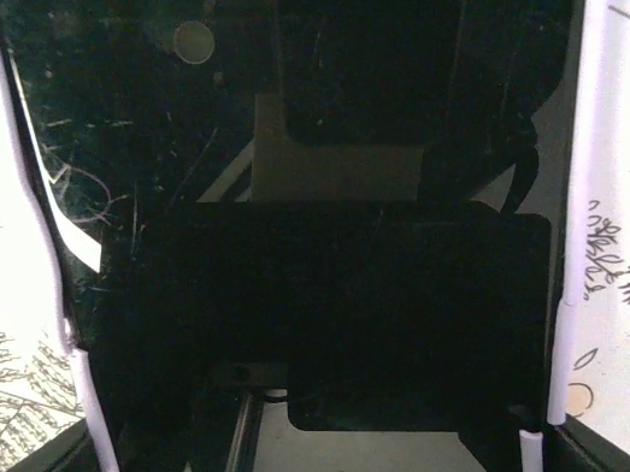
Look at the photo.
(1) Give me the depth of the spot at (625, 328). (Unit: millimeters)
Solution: Approx. 86 mm
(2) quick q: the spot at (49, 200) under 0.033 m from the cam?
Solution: Nope
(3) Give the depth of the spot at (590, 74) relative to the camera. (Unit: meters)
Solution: Approx. 0.07 m
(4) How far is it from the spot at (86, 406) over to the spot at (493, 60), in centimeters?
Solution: Approx. 8 cm
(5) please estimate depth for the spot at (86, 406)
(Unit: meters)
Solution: Approx. 0.09 m
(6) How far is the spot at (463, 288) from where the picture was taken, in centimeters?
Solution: Approx. 8 cm
